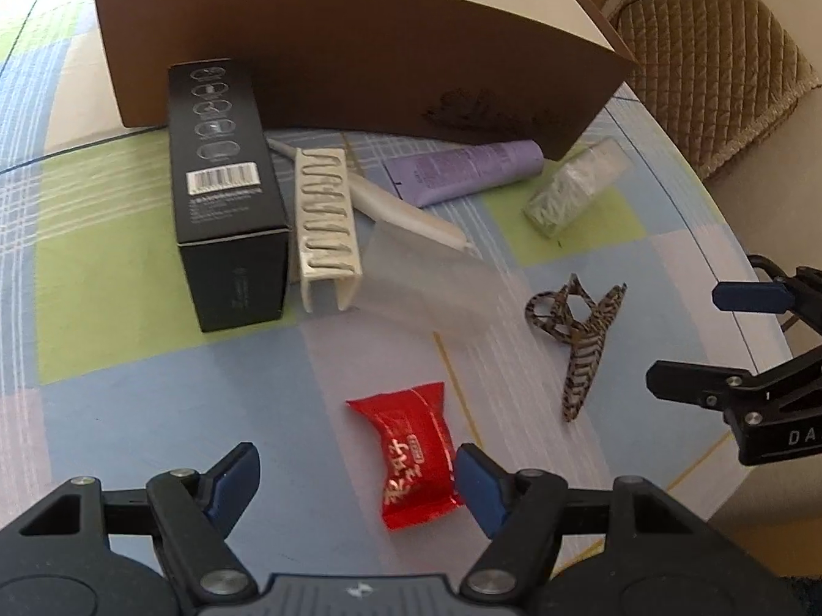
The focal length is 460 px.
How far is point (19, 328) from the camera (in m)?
0.202
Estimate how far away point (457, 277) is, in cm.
24.7
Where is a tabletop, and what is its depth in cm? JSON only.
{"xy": [2, 256], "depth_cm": 21.0}
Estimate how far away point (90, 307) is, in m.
0.214
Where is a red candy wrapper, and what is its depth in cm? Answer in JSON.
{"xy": [413, 451], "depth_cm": 19.6}
